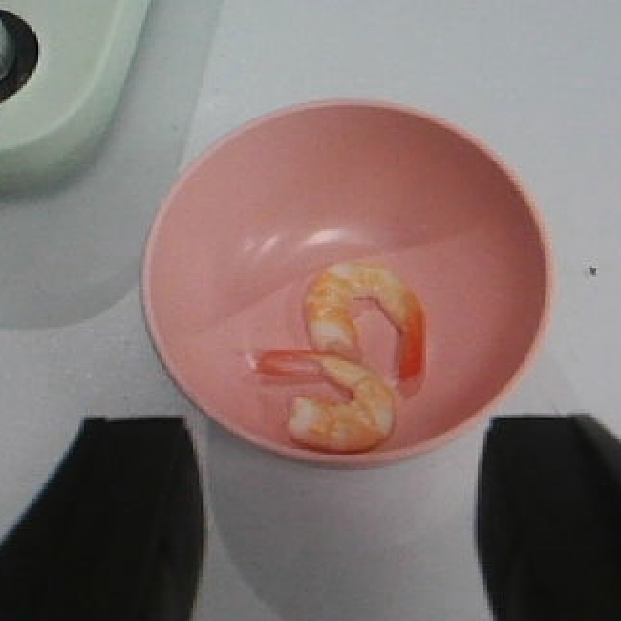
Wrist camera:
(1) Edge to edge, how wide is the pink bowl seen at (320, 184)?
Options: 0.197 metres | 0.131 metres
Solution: 0.131 metres
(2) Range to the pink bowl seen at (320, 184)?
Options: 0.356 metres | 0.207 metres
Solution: 0.356 metres
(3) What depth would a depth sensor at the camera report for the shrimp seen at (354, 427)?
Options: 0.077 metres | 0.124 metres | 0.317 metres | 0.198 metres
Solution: 0.317 metres
